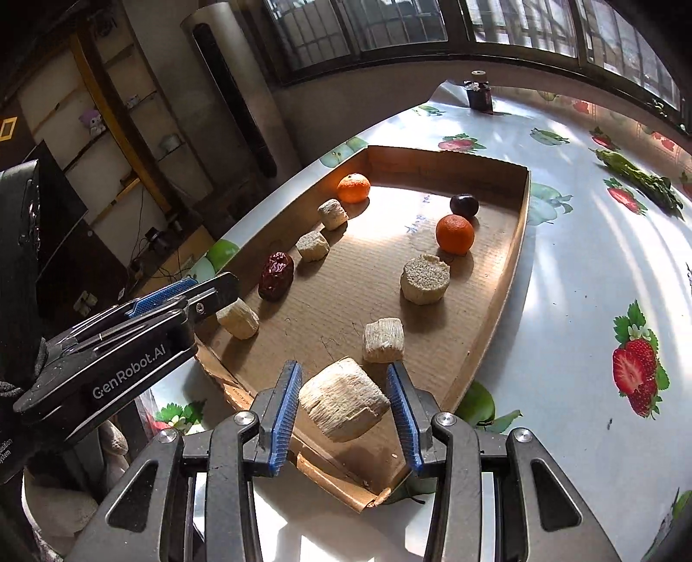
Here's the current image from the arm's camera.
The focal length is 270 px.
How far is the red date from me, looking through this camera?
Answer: 21.4 centimeters
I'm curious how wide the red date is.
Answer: 2.8 centimeters
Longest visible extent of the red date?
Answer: 4.3 centimeters
